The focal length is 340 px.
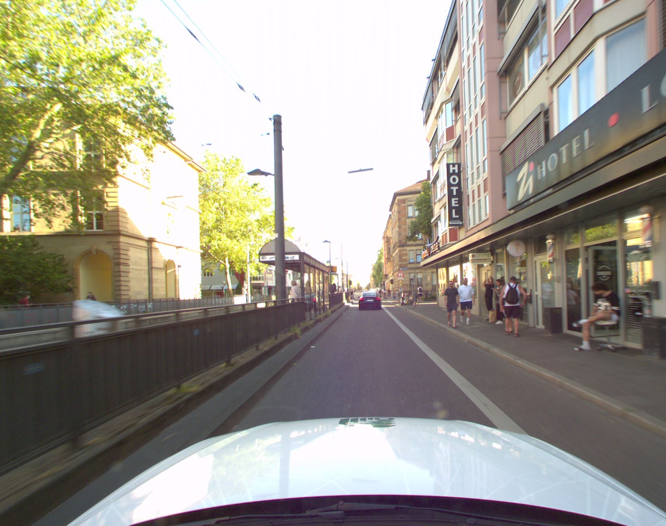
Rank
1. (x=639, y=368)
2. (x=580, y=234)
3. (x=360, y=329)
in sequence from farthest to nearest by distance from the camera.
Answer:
(x=360, y=329), (x=580, y=234), (x=639, y=368)

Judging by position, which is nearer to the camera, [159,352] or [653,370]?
[159,352]

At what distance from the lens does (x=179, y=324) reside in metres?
4.11

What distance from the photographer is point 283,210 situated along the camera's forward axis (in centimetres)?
1026

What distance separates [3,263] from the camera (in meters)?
24.2

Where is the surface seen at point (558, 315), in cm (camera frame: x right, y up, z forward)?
(634, -146, 887)

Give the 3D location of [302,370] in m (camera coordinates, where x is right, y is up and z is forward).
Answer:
(-0.58, -2.15, 6.79)

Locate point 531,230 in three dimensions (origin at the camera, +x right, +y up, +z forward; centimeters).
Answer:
(657, 107, 1073)

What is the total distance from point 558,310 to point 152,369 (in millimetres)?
9740

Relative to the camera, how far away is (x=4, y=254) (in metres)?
24.2

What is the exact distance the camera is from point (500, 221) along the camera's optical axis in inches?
416

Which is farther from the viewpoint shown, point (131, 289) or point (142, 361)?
point (131, 289)

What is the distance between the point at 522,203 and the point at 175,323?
9149 mm

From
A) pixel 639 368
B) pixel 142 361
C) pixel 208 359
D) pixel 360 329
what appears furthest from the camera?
pixel 360 329

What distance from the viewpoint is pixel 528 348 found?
753 cm

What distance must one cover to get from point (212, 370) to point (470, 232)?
13.2m

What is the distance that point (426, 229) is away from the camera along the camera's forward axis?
3845 cm

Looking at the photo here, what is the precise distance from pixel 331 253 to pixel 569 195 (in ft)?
57.0

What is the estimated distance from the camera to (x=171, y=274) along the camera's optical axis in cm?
3466

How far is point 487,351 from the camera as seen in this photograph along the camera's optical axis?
803cm

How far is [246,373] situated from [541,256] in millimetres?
9389

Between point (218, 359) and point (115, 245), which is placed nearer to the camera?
point (218, 359)

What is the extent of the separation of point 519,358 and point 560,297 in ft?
12.0
